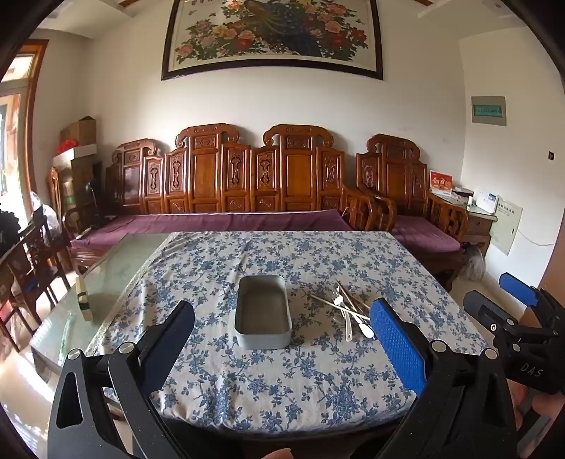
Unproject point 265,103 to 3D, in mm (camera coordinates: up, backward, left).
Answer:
(1030, -1402, 124)

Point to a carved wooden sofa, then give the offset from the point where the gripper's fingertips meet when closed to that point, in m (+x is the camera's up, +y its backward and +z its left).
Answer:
(247,183), offset (0.454, -1.420, 0.254)

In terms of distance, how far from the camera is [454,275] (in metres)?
1.213

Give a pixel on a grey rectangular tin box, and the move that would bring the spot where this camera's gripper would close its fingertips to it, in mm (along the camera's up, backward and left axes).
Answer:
[262,318], offset (-159, -386, 49)

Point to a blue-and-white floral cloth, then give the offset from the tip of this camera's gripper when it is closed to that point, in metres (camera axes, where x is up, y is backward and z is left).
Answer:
(283, 381), offset (-0.239, -0.227, -0.002)

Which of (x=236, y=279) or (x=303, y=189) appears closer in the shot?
(x=236, y=279)

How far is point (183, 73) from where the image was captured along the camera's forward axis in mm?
1222

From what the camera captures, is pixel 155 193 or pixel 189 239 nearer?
pixel 189 239

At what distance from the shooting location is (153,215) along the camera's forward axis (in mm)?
1526

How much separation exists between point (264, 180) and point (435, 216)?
1.423 m

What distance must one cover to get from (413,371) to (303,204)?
61.79 inches

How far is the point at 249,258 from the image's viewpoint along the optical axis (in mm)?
771

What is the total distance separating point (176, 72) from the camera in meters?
1.207

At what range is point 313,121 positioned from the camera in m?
1.468

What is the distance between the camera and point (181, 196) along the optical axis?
5.084 ft

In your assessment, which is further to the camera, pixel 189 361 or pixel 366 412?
pixel 189 361

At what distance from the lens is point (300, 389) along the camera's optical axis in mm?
342

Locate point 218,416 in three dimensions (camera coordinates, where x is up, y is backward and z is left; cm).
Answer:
(-31.0, -27.8, 11.3)

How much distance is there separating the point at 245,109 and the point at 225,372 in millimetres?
1642

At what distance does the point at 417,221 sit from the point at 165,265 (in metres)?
1.668
